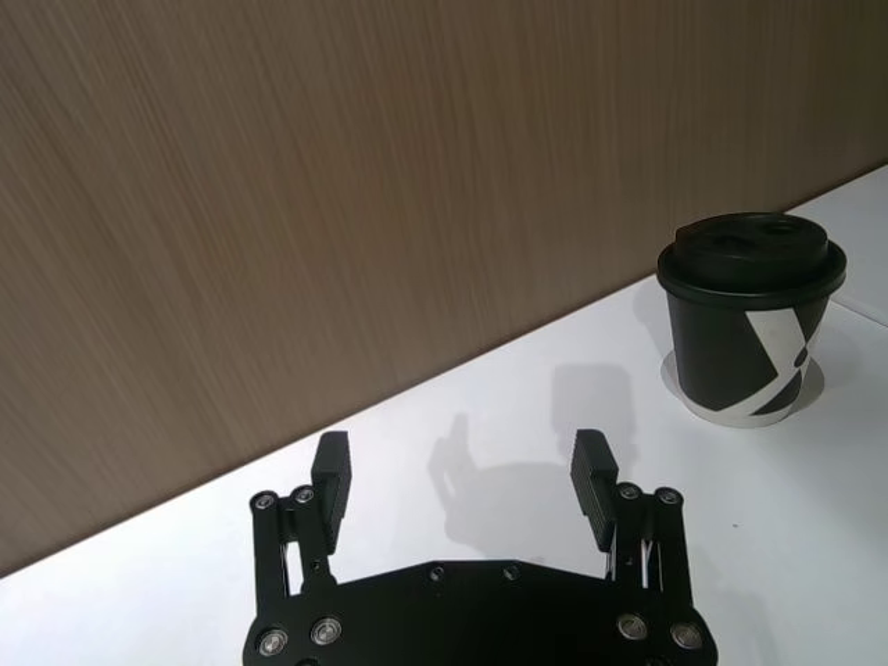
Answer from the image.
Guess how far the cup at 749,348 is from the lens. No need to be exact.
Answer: 0.28 m.
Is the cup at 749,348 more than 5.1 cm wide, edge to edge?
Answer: Yes.
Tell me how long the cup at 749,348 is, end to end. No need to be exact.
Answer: 0.12 m.
